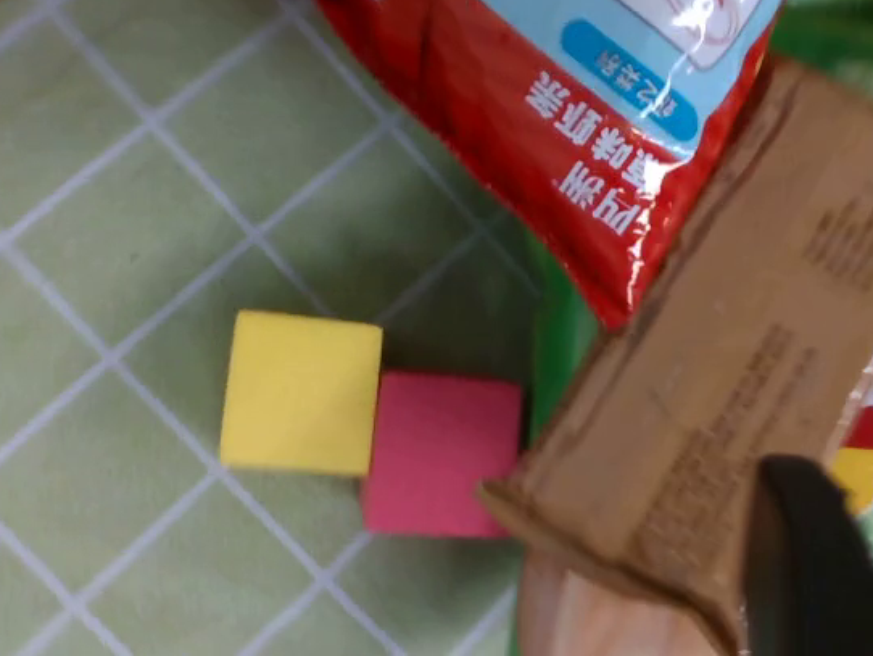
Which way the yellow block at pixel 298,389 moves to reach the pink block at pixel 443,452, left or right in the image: right.
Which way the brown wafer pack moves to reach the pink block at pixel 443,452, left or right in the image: left.
